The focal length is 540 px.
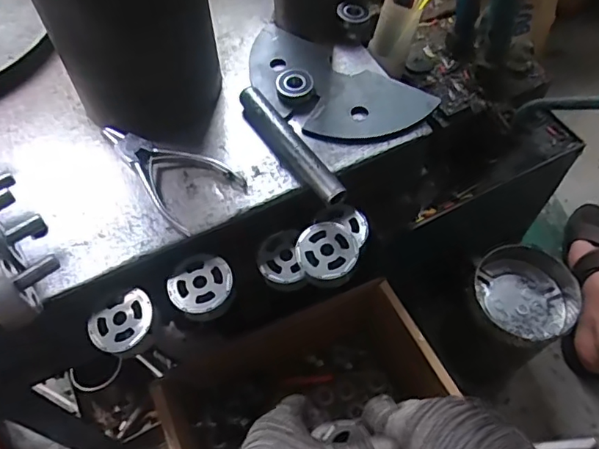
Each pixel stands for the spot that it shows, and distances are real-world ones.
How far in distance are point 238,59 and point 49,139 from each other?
0.641 ft

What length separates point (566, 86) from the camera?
1.252 m

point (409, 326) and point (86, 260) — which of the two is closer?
point (86, 260)

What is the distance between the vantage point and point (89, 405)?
789mm

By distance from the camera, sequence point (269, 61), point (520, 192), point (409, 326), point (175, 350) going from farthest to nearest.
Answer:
point (520, 192) → point (175, 350) → point (409, 326) → point (269, 61)

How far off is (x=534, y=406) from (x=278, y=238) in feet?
1.755

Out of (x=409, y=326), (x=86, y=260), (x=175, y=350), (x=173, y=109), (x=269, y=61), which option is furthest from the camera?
(x=175, y=350)

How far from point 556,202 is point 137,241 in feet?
2.627

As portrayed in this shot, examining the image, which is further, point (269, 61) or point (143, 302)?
point (269, 61)

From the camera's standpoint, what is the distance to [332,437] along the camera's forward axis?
38.2 cm

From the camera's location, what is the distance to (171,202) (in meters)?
0.454

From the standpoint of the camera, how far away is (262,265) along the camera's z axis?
47.5cm

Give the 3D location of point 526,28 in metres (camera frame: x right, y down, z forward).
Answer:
(0.422, -0.365, 1.009)

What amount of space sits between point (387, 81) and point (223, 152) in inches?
6.69

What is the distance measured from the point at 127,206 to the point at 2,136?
0.482ft

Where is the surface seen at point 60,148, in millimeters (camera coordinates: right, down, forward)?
(-216, -69, 490)

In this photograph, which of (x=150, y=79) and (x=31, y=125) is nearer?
(x=150, y=79)

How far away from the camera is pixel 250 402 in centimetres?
78.9

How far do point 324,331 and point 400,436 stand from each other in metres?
0.416

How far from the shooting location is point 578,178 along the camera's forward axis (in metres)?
0.982

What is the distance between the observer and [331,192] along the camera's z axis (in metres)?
0.436

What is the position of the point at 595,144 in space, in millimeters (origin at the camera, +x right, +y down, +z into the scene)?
(551, -148, 1010)

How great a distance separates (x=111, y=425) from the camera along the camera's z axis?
2.581 ft
